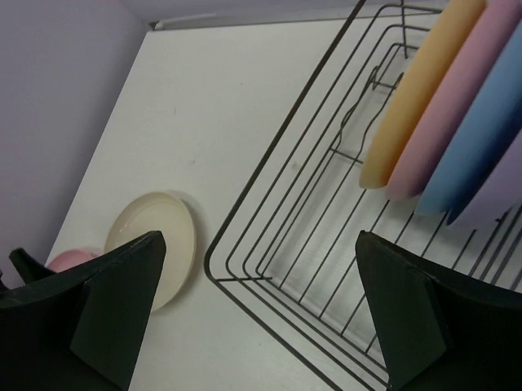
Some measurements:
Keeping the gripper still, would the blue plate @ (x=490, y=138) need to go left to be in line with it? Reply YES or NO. YES.
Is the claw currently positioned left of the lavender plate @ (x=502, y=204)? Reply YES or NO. YES.
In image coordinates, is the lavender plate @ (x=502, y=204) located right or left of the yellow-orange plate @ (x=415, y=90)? Right.
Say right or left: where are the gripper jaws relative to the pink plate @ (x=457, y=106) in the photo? Left.
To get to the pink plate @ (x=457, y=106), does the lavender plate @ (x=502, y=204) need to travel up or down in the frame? Up.
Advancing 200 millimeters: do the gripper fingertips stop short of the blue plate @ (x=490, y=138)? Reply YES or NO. NO.
